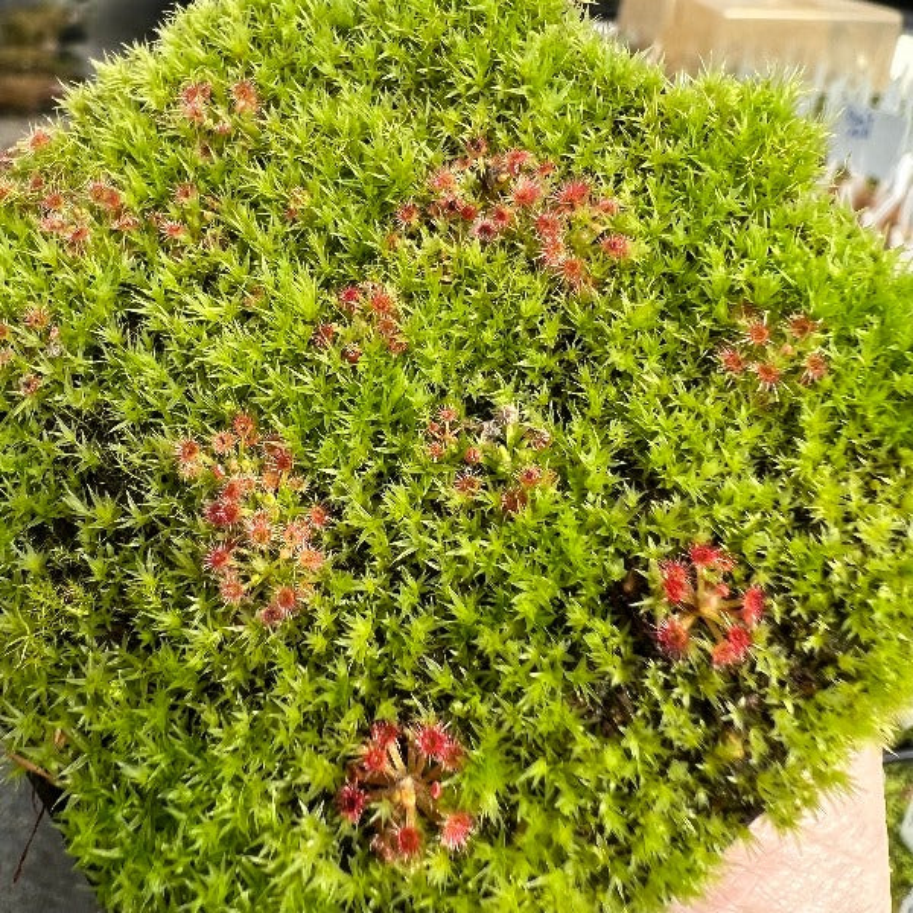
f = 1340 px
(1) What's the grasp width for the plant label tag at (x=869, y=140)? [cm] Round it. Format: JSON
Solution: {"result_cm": 2}
